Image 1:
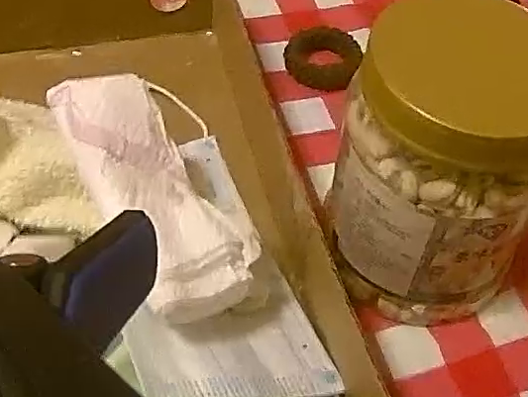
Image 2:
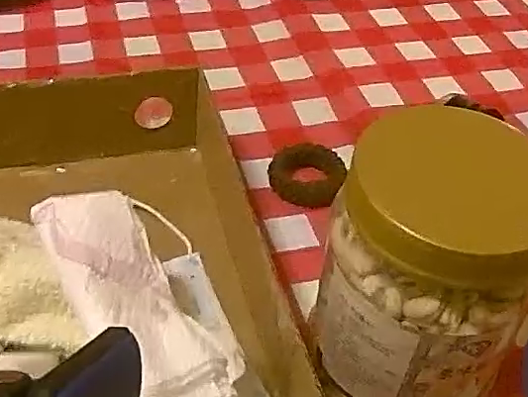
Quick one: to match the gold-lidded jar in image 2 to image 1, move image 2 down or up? up
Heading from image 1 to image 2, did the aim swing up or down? up
